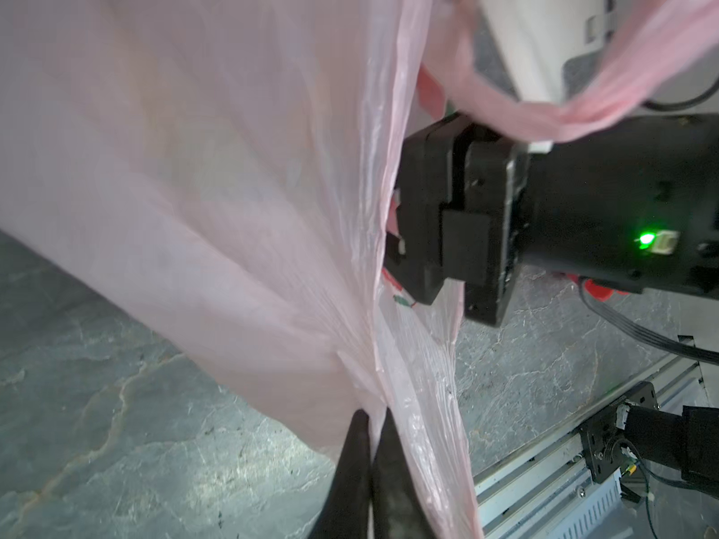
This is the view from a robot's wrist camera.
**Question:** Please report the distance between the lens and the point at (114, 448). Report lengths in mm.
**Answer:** 207 millimetres

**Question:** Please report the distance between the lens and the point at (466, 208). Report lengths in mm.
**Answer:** 95 millimetres

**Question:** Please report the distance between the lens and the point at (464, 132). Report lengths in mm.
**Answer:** 96 millimetres

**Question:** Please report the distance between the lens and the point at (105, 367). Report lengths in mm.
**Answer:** 209 millimetres

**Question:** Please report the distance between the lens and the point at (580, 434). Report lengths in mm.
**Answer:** 403 millimetres

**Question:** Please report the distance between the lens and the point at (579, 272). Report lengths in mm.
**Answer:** 109 millimetres

